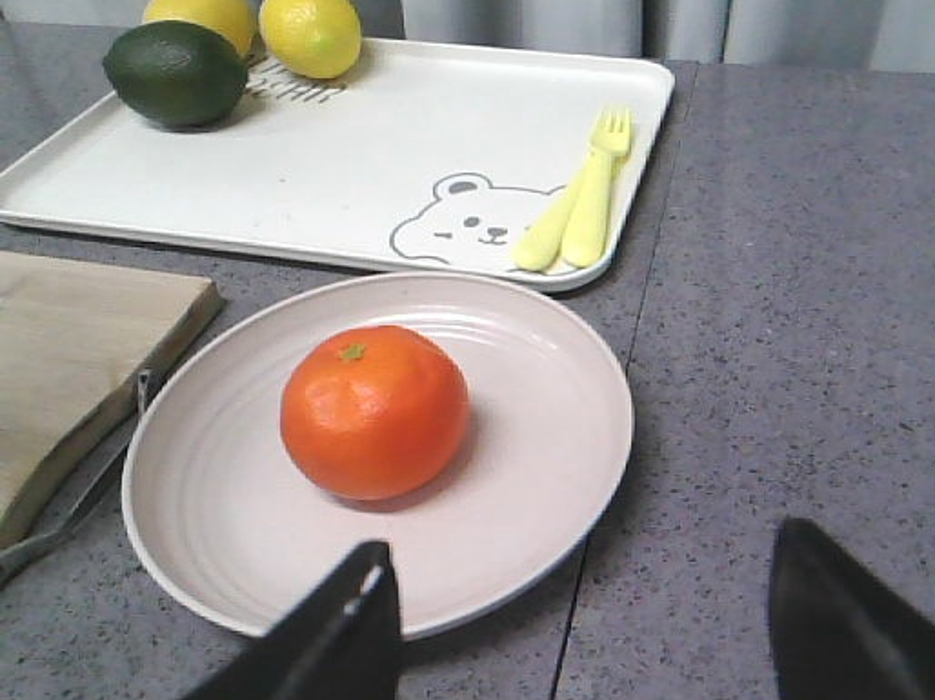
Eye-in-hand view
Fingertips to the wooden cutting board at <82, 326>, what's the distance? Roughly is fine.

~15 inches

